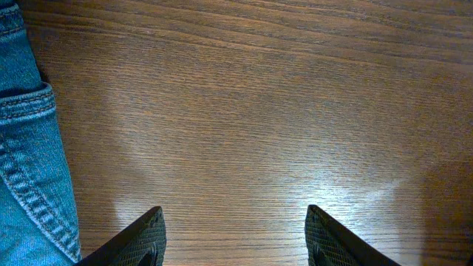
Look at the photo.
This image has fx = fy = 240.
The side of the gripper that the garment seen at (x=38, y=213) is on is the left.
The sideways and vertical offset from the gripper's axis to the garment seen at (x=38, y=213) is 4.6 inches to the left and 1.3 inches down.
